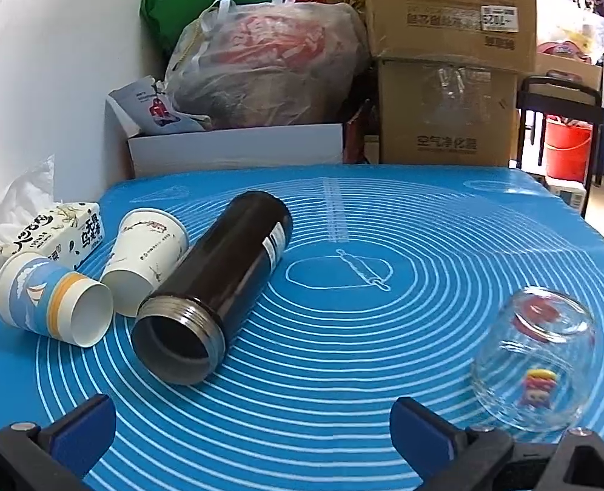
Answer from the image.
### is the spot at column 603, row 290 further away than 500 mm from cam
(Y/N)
N

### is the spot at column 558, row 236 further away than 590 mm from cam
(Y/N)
N

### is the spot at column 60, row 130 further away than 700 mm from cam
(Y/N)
N

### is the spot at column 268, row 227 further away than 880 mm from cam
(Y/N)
N

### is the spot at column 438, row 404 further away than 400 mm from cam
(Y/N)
N

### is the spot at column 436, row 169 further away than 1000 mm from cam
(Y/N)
N

